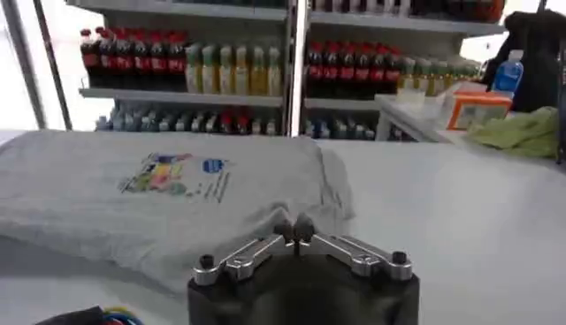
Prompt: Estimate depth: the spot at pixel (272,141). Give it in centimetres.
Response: 60.4cm, roughly.

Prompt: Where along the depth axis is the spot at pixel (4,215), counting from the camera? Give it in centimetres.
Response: Estimated at 32.9cm.

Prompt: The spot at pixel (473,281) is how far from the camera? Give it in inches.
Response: The spot at pixel (473,281) sits about 11.2in away.

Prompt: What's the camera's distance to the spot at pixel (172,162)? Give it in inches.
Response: I'd say 19.1in.

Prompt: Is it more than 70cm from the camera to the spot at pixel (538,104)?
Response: Yes.

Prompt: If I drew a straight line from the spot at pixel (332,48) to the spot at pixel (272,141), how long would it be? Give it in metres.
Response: I get 0.902m.

